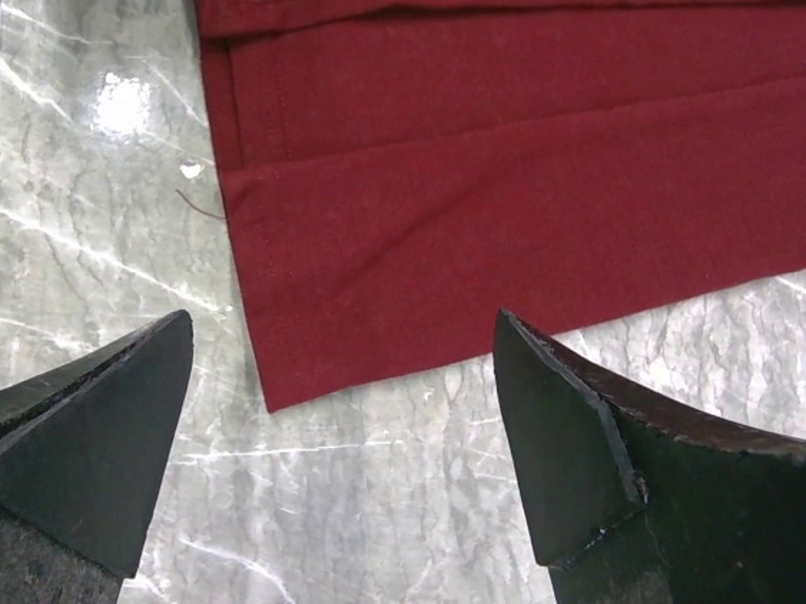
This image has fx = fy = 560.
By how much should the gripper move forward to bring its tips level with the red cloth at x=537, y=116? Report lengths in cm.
~12.5 cm
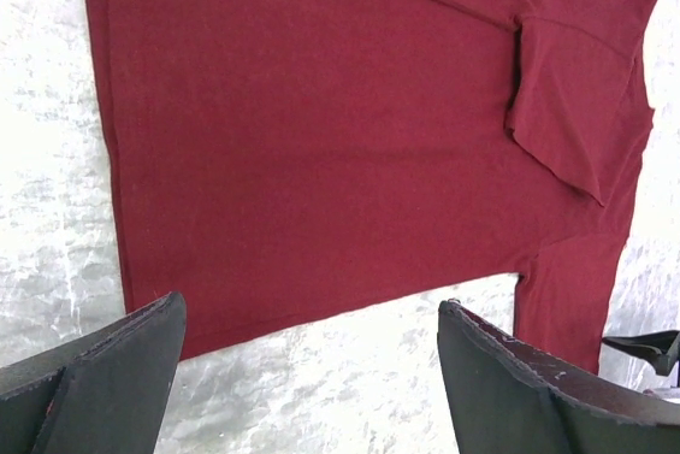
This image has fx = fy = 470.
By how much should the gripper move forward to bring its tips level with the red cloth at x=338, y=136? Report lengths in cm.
~19.6 cm
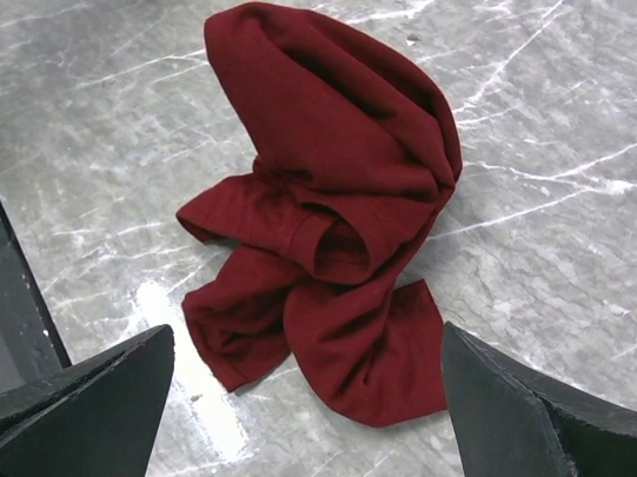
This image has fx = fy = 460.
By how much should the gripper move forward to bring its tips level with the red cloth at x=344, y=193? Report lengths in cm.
~15.2 cm
